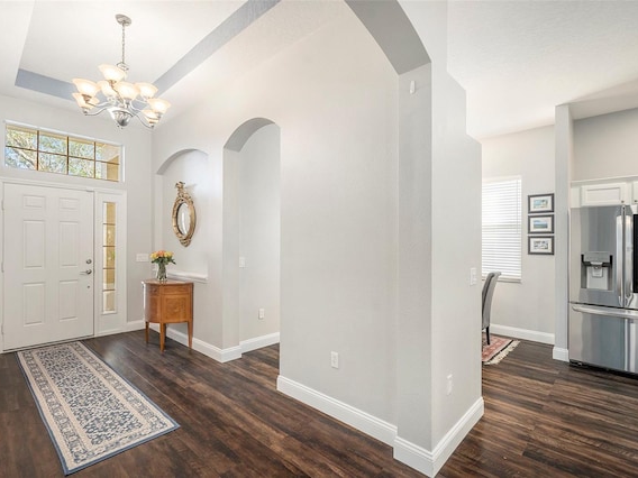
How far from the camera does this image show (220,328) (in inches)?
155

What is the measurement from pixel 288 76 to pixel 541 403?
3.71 metres

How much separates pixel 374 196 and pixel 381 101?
0.67m

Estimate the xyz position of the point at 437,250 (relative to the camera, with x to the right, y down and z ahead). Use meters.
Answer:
(0.73, 0.07, 2.07)

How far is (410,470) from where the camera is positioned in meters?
2.04

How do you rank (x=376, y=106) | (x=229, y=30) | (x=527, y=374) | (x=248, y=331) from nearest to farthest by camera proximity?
1. (x=376, y=106)
2. (x=229, y=30)
3. (x=527, y=374)
4. (x=248, y=331)

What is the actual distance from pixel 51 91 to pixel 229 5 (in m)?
3.12

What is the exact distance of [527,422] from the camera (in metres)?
2.61

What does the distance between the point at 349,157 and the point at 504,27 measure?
1564 mm

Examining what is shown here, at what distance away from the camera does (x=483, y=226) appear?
5372mm

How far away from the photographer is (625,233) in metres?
3.57

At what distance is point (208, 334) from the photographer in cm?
416

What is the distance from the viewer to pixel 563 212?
13.1 feet

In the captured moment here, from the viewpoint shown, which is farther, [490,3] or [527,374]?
[527,374]

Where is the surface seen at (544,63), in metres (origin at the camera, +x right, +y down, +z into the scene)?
(2.05, -1.60, 3.05)

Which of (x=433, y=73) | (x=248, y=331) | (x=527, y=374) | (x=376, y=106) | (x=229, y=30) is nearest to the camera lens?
(x=433, y=73)

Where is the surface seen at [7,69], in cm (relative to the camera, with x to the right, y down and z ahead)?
(-330, -180, 355)

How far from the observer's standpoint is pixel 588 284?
12.4 ft

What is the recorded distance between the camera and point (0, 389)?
3.15 metres

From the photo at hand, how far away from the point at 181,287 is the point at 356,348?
2.74 m

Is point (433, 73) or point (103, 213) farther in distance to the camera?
point (103, 213)

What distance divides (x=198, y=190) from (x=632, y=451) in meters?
4.89

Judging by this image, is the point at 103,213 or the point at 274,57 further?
the point at 103,213
